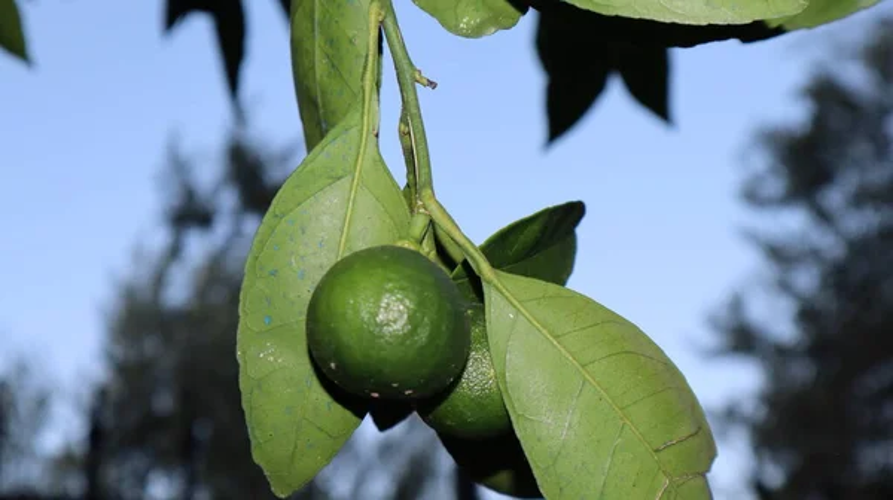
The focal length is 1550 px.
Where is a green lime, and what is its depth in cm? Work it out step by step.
Location: (387, 325)
Edge pixels: (313, 293), (466, 357)
Size in the image = sqrt((466 - 313)**2 + (357 - 293)**2) = 166 px
True size ~ 4.1 cm
Distance = focal length * true size / size in the image = 1550 * 4.1 / 166 = 38.3 cm
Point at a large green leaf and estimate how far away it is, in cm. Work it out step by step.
Location: (286, 284)
Edge pixels: (274, 490), (357, 103)
Size in the image = sqrt((357 - 274)**2 + (490 - 103)**2) = 396 px
True size ~ 10.0 cm
Distance = focal length * true size / size in the image = 1550 * 10.0 / 396 = 39.1 cm
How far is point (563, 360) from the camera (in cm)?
38.5
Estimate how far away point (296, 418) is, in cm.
39.1
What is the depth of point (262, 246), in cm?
39.2
